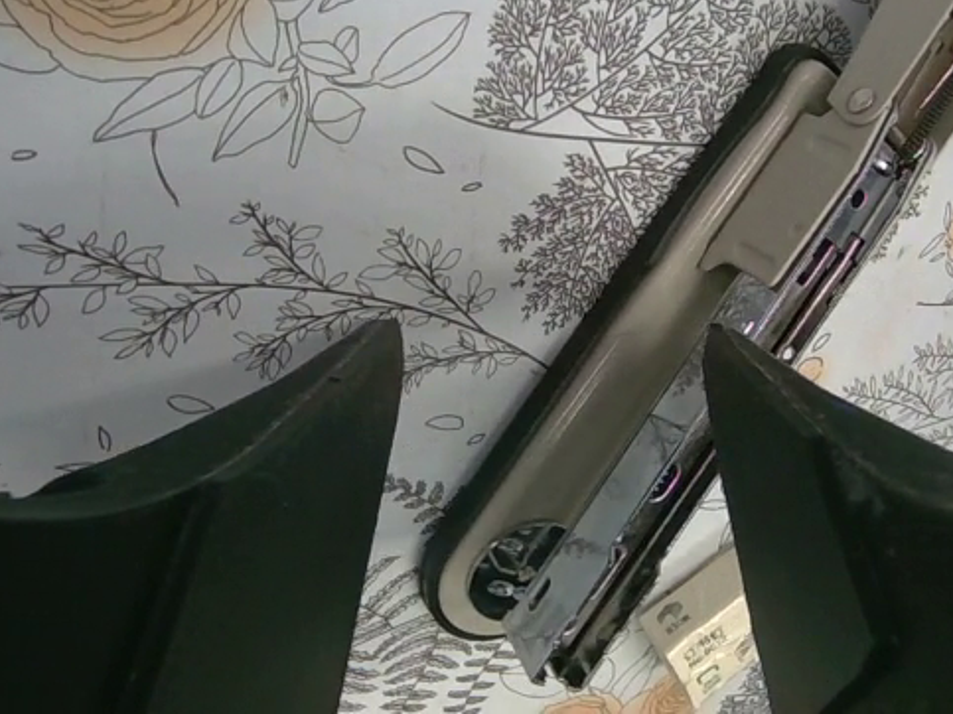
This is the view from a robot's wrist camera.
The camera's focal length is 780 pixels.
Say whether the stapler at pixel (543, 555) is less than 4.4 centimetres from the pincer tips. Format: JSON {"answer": false}
